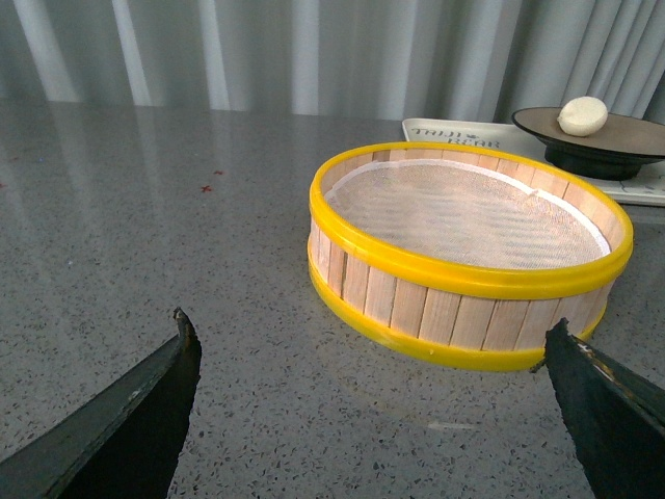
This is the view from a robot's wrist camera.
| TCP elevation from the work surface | 10.5cm. |
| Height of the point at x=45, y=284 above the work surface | 0.0cm. |
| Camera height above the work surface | 17.6cm. |
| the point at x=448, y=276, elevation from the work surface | 6.0cm. |
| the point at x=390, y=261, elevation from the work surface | 6.0cm. |
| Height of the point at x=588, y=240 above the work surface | 3.7cm. |
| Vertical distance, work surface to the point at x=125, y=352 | 0.0cm. |
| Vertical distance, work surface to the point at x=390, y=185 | 3.5cm. |
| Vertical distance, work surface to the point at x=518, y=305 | 4.8cm. |
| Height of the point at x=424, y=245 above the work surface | 2.9cm. |
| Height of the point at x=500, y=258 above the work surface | 2.8cm. |
